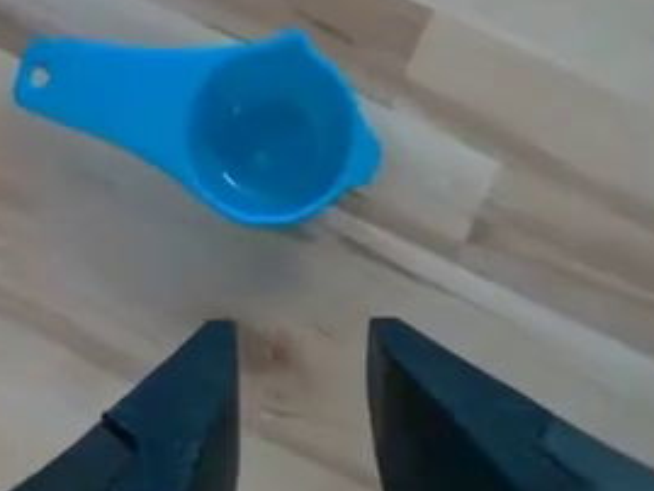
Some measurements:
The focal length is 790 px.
The surface at x=630, y=125 has a depth from the camera of 318 mm.
In the comparison between the surface at x=220, y=356 and the surface at x=628, y=249, the closer to the camera is the surface at x=220, y=356.
Along the camera's viewing axis, the surface at x=212, y=57 is 280 mm out.
